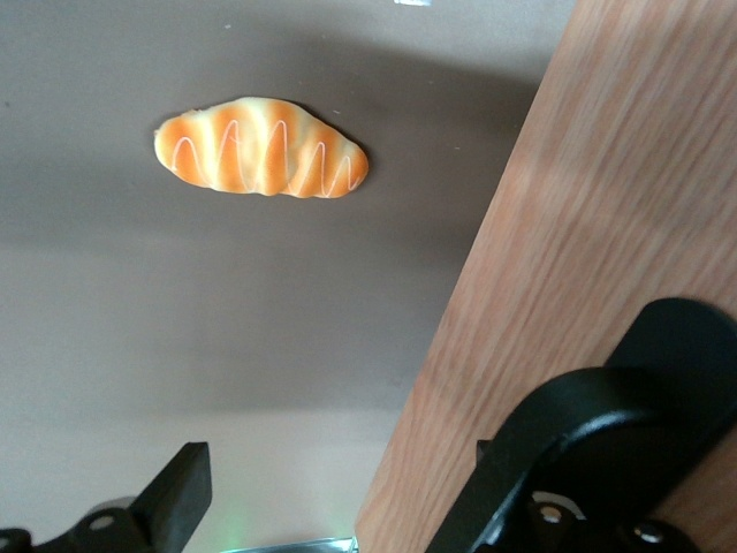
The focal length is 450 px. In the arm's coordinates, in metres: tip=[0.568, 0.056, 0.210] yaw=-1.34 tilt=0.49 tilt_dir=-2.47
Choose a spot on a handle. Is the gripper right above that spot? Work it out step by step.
Handle: pixel (691, 346)
Going straight down, the gripper lands at: (288, 196)
Error right in the picture ~ 0.072 m
Error up in the picture ~ 0.070 m, after correcting for the viewing angle (in raw pixels, the point is below the landing spot)
Picture right, in the arm's axes = (cos(yaw), sin(yaw)) = (cos(-1.34), sin(-1.34)) = (0.229, -0.973)
Picture up, in the arm's axes = (-sin(yaw), cos(yaw)) = (0.973, 0.229)
Move = error right * picture right + error up * picture up = 0.072 * (0.229, -0.973) + 0.070 * (0.973, 0.229) = (0.085, -0.054) m
Target = tip + move = (0.568, 0.056) + (0.085, -0.054) = (0.653, 0.002) m
Length of the move = sqrt(0.085**2 + (-0.054)**2) = 0.101 m
Lined up (within 0.02 m)? 0.101 >= 0.02, so no
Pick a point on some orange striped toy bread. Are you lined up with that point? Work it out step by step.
Orange striped toy bread: pixel (263, 161)
Going straight down, the gripper lands at: (288, 196)
Error right in the picture ~ -0.014 m
Error up in the picture ~ 0.040 m
Picture right, in the arm's axes = (cos(yaw), sin(yaw)) = (cos(-1.34), sin(-1.34)) = (0.229, -0.973)
Picture up, in the arm's axes = (-sin(yaw), cos(yaw)) = (0.973, 0.229)
Move = error right * picture right + error up * picture up = -0.014 * (0.229, -0.973) + 0.040 * (0.973, 0.229) = (0.036, 0.023) m
Target = tip + move = (0.568, 0.056) + (0.036, 0.023) = (0.604, 0.079) m
Length of the move = sqrt(0.036**2 + 0.023**2) = 0.043 m
Lined up (within 0.02 m)? 0.043 >= 0.02, so no
